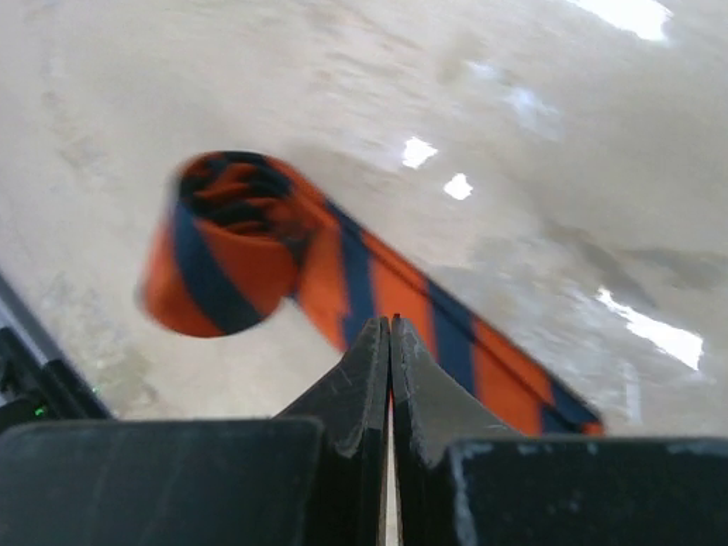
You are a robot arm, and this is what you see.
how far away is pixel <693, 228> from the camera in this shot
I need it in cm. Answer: 17.1 centimeters.
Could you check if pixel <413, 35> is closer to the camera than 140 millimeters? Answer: No.
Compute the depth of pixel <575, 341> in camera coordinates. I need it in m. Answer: 0.204 meters.
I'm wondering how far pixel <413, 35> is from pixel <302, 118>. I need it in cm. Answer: 6.9 centimeters.
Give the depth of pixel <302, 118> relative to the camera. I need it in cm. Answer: 26.1 centimeters.
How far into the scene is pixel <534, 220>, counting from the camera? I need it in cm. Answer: 20.3 centimeters.
